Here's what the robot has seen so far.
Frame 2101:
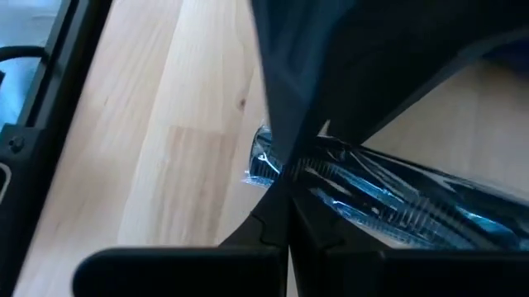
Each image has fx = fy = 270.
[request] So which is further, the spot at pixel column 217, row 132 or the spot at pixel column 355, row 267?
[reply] the spot at pixel column 217, row 132
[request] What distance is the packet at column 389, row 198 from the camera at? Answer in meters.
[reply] 0.110 m
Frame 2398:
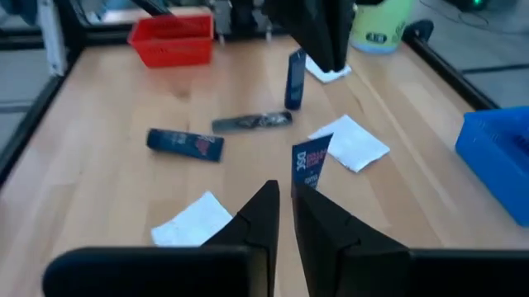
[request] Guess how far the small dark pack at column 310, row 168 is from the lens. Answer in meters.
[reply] 0.288 m
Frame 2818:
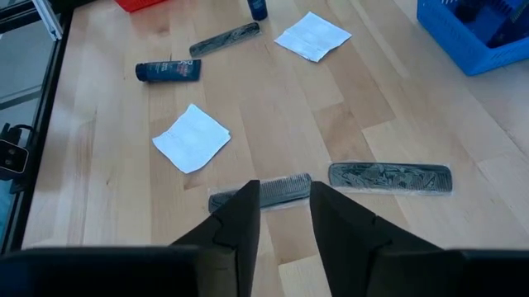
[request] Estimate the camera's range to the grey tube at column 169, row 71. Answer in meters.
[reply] 0.429 m
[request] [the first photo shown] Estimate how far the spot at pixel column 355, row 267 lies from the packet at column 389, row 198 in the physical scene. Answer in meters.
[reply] 0.072 m
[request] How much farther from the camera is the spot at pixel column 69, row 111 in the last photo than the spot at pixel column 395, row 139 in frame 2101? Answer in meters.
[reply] 0.347 m
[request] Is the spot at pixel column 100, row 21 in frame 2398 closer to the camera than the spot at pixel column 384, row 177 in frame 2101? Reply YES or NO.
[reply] NO
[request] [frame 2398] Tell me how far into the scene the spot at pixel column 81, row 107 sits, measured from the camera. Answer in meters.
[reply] 0.446 m
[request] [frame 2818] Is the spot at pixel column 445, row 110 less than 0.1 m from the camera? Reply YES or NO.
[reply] NO
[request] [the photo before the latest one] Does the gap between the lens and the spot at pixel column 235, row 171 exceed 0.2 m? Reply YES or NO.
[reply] YES
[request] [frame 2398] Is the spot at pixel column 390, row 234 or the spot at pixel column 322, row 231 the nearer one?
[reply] the spot at pixel column 322, row 231
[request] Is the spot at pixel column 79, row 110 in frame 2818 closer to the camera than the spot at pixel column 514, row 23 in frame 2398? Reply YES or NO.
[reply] YES
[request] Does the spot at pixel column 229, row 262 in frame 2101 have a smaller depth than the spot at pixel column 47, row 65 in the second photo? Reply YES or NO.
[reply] YES
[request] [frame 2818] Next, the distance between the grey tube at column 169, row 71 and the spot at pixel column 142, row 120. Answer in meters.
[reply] 0.089 m
